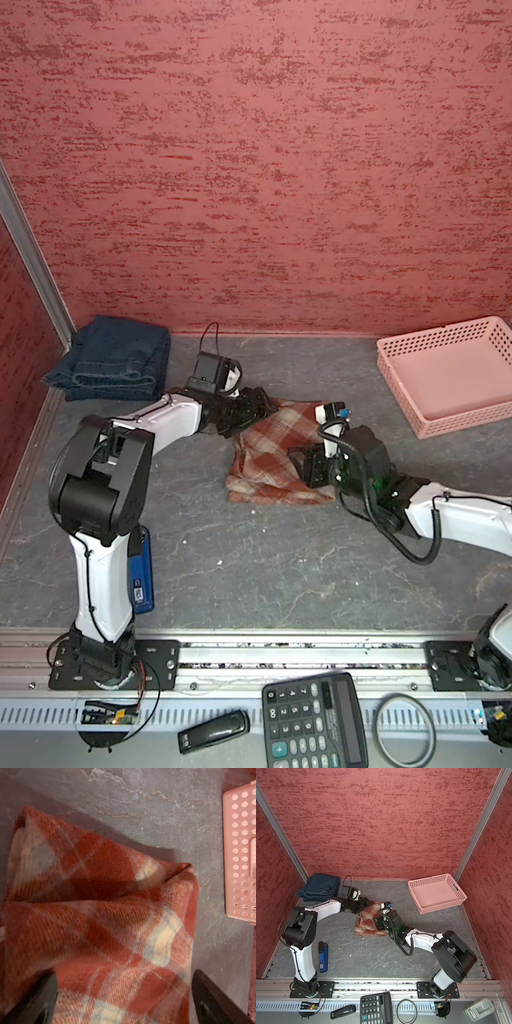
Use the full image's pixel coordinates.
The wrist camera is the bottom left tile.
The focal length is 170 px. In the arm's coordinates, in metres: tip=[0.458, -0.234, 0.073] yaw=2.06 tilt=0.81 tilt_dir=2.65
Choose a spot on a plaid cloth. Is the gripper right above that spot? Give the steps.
Plaid cloth: at (107, 917)
Going straight down, the gripper lands at: (104, 968)
Offset right in the image: about 0.001 m
Offset up in the image: about 0.031 m
Image right, in the arm's axes = (cos(yaw), sin(yaw)) = (cos(2.06), sin(2.06)) = (-0.470, 0.883)
Image up, in the arm's axes = (-sin(yaw), cos(yaw)) = (-0.883, -0.470)
Move = offset right * image right + offset up * image up = 0.001 * (-0.470, 0.883) + 0.031 * (-0.883, -0.470) = (-0.028, -0.014) m
New position = tip + move = (0.458, -0.234) + (-0.028, -0.014) = (0.430, -0.248) m
Length of the move = sqrt((-0.028)^2 + (-0.014)^2) = 0.031 m
Lined up (within 0.02 m)? 0.031 >= 0.02, so no
